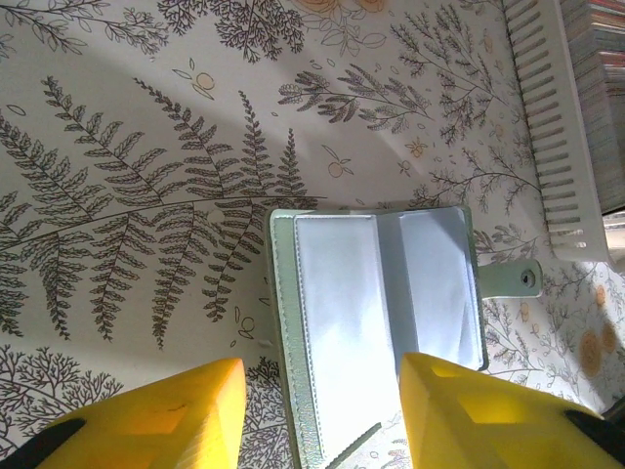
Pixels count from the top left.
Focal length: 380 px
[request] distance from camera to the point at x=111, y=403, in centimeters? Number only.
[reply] 7.0
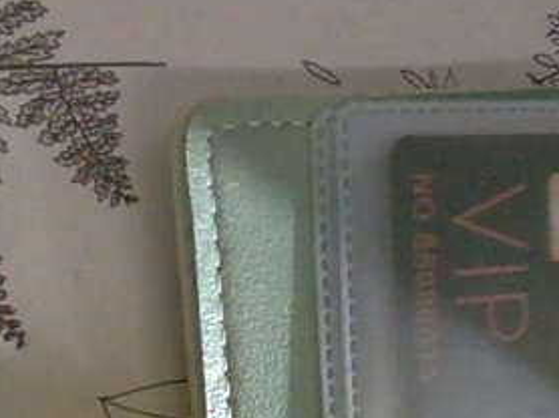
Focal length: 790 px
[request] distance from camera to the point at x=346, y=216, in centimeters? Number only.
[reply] 9.2
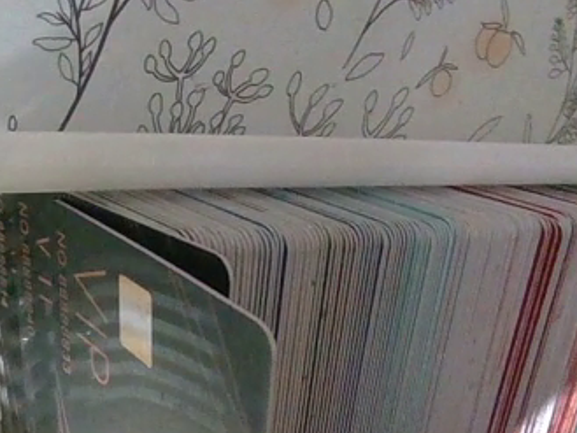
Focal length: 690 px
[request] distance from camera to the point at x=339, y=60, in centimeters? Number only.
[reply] 16.2
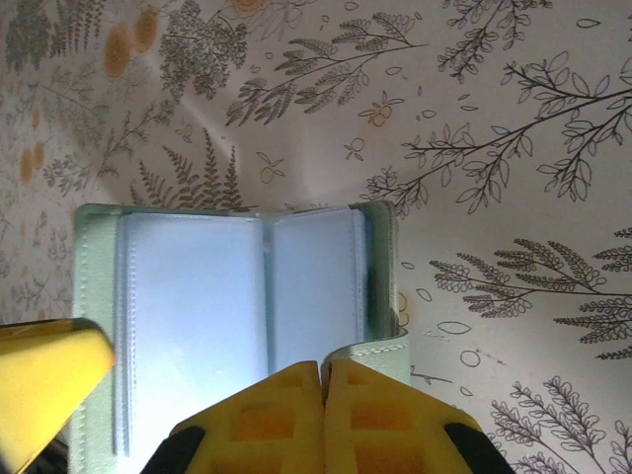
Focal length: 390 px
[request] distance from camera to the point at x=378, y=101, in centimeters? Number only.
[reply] 15.0
